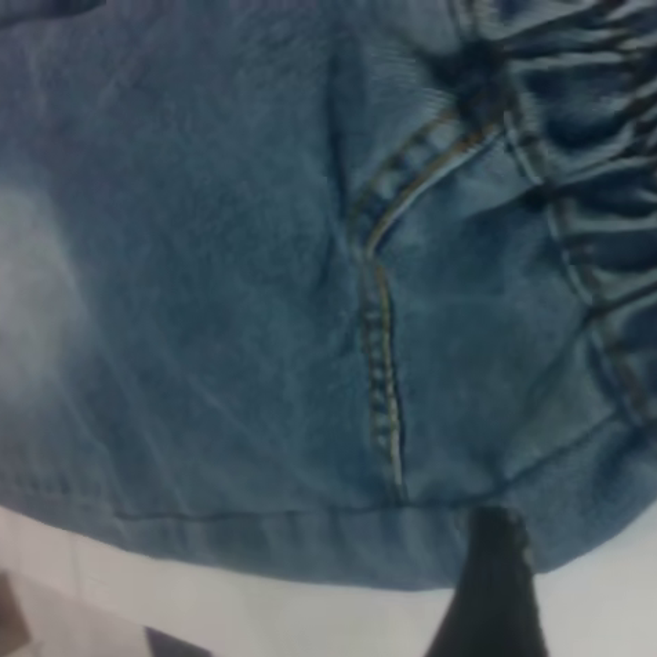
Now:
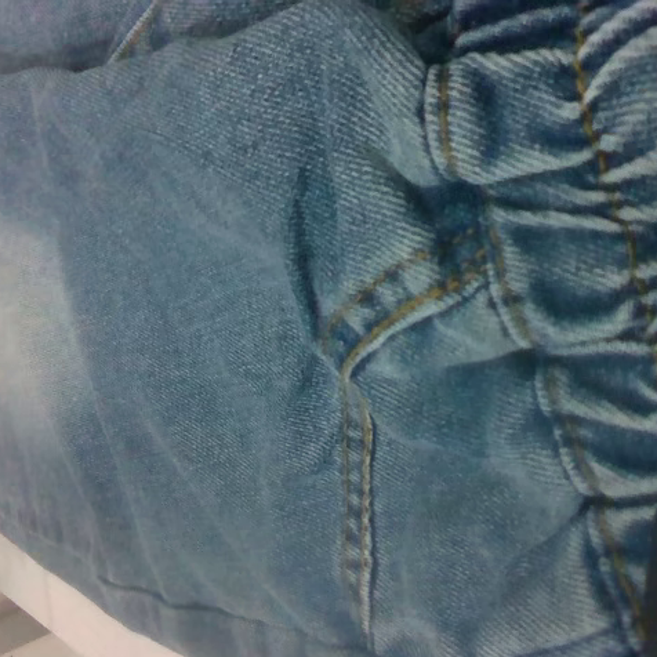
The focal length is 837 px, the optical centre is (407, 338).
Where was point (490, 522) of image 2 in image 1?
[512, 354]
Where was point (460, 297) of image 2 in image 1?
[482, 146]
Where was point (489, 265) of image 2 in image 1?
[506, 114]
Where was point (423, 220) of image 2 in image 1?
[445, 84]
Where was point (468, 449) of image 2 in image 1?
[490, 292]
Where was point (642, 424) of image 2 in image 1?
[643, 224]
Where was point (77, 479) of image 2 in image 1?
[85, 424]
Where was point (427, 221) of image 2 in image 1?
[449, 85]
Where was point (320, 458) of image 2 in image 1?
[343, 343]
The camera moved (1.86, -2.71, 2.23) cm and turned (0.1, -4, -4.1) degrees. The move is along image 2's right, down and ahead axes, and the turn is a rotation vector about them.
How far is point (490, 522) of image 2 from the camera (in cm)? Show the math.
Same point in image 1: (512, 354)
Lens distortion: small
With the camera's turn undone = (512, 354) rotated by (-0.1, 4, 4.1) degrees = (570, 365)
Disparity in y = 365 - 522 = -157 px
Pixels from centre = 365 - 338 = 27 px
Depth = (focal length * move down - pixels from centre * move ahead) / disparity = (837 * (-2.71) - 27 * 2.23) / (-157) = (-2268.27 - 60.21) / (-157) = -2328.48 / (-157) = 14.8 cm
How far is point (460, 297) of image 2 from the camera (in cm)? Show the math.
Same point in image 1: (482, 146)
Lens distortion: small
With the camera's turn undone = (482, 146) rotated by (-0.1, 4, 4.1) degrees = (555, 154)
Disparity in y = 154 - 297 = -143 px
Pixels from centre = 154 - 338 = -184 px
Depth = (focal length * move down - pixels from centre * move ahead) / disparity = (837 * (-2.71) - (-184) * 2.23) / (-143) = (-2268.27 - (-410.32)) / (-143) = -1857.95 / (-143) = 13.0 cm
